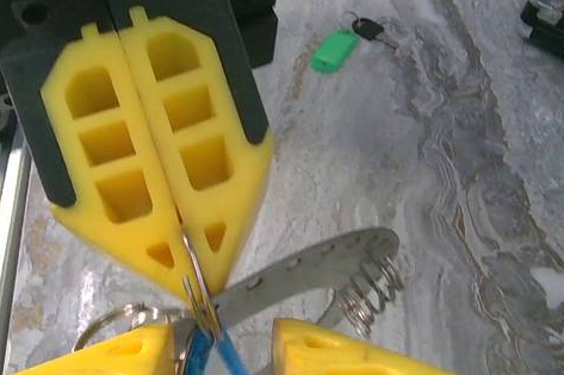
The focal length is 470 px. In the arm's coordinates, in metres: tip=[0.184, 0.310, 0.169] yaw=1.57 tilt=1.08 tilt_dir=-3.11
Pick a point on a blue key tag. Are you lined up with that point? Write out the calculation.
Blue key tag: pixel (212, 373)
Where the gripper would land if it went straight down: (226, 353)
Offset right in the image ≈ -0.003 m
Offset up in the image ≈ -0.003 m
Image right, in the arm's axes = (cos(yaw), sin(yaw)) = (cos(1.57), sin(1.57)) = (0.001, 1.000)
Image up, in the arm's axes = (-sin(yaw), cos(yaw)) = (-1.000, 0.001)
Move = offset right * image right + offset up * image up = -0.003 * (0.001, 1.000) + (-0.003) * (-1.000, 0.001) = (0.003, -0.003) m
New position = tip + move = (0.184, 0.310) + (0.003, -0.003) = (0.187, 0.307) m
Distance to move = sqrt(0.003^2 + (-0.003)^2) = 0.004 m
Lined up (within 0.02 m)? 0.004 < 0.02, so yes
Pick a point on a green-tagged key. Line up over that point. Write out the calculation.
Green-tagged key: pixel (340, 43)
Where the gripper would land if it went straight down: (226, 353)
Offset right in the image ≈ 0.084 m
Offset up in the image ≈ 0.257 m
Image right, in the arm's axes = (cos(yaw), sin(yaw)) = (cos(1.57), sin(1.57)) = (0.001, 1.000)
Image up, in the arm's axes = (-sin(yaw), cos(yaw)) = (-1.000, 0.001)
Move = offset right * image right + offset up * image up = 0.084 * (0.001, 1.000) + 0.257 * (-1.000, 0.001) = (-0.257, 0.084) m
New position = tip + move = (0.184, 0.310) + (-0.257, 0.084) = (-0.073, 0.394) m
Distance to move = sqrt((-0.257)^2 + 0.084^2) = 0.270 m
Lined up already (within 0.02 m)? 0.270 >= 0.02, so no
